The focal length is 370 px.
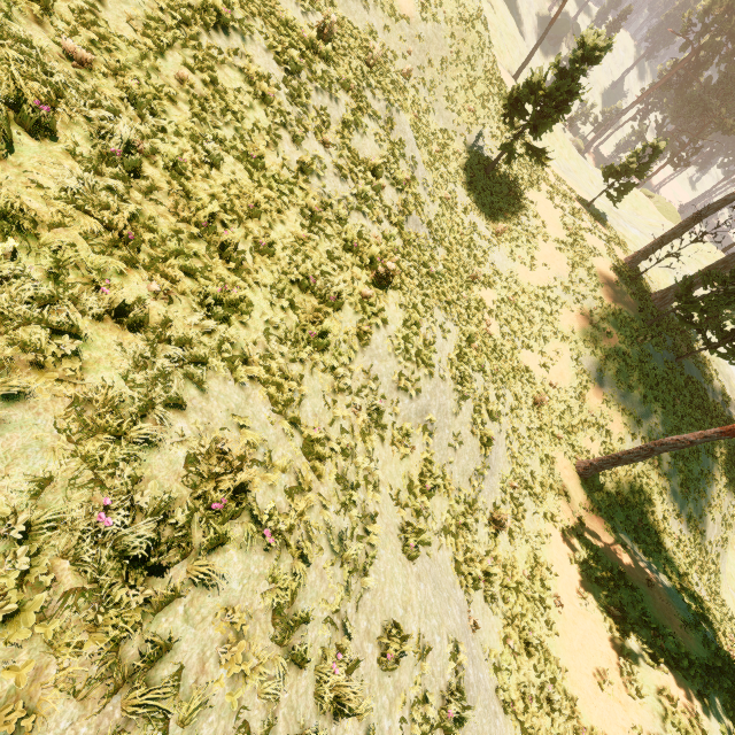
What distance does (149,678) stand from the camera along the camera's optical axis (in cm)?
250

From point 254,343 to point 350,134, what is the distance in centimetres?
965

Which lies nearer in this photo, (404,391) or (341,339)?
(341,339)

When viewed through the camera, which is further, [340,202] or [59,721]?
[340,202]

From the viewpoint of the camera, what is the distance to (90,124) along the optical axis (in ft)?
16.1

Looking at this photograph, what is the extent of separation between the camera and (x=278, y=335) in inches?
246

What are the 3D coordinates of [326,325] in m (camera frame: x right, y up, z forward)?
(-0.78, 0.80, 6.99)

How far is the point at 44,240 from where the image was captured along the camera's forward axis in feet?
11.4

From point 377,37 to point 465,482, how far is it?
807 inches

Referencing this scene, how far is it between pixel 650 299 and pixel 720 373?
354 inches

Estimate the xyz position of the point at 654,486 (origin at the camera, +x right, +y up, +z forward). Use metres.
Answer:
(16.17, -6.71, 20.73)

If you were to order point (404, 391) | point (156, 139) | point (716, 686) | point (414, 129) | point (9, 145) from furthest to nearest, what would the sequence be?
1. point (414, 129)
2. point (716, 686)
3. point (404, 391)
4. point (156, 139)
5. point (9, 145)

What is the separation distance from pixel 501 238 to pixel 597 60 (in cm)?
960

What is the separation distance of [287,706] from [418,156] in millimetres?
19011

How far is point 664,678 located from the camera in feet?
39.3

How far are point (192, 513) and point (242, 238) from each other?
4.99m

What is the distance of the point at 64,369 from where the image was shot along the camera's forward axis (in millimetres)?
2938

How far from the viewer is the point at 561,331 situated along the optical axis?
21.9 metres

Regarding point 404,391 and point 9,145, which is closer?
point 9,145

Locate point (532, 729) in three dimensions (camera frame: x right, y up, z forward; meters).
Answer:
(4.08, -8.97, 9.10)

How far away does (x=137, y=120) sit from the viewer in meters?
5.89

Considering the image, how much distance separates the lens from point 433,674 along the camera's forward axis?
20.2ft

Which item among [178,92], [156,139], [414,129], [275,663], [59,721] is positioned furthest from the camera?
[414,129]
